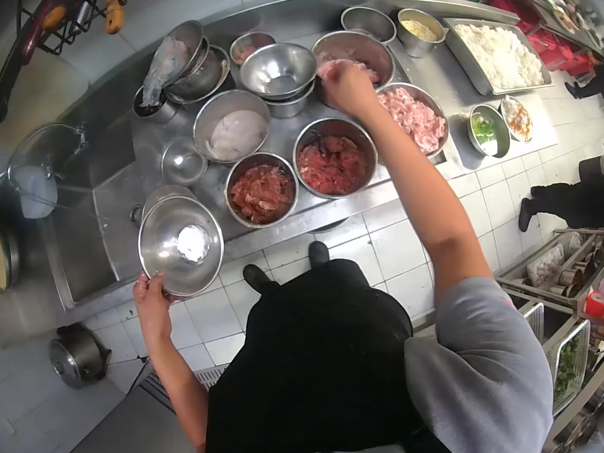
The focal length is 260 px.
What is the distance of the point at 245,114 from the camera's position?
592 mm

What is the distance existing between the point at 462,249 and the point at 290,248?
3.707 feet

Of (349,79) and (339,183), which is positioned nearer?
(349,79)

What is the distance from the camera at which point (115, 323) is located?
1262mm

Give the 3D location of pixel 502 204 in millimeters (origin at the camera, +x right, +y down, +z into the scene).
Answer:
(1303, -164, 1310)

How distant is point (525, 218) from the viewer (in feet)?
4.115

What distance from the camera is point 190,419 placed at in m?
0.323

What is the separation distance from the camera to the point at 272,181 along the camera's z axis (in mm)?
573

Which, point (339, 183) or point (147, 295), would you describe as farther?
point (339, 183)

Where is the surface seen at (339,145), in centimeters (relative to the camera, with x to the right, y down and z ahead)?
(8.9, -19.5, 59.8)

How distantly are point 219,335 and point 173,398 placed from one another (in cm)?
108.5

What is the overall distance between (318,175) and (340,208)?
0.094 metres

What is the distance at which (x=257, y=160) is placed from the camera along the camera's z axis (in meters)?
0.592

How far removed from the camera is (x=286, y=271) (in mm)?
1394

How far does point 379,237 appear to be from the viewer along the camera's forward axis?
55.22 inches

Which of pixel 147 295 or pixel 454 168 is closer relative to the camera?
pixel 147 295

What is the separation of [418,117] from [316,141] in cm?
24.7

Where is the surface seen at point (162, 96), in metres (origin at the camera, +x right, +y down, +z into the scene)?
(-0.347, -0.327, 0.518)

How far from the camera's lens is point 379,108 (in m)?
0.351

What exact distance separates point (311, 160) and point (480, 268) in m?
0.438

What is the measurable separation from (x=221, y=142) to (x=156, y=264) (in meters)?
0.333
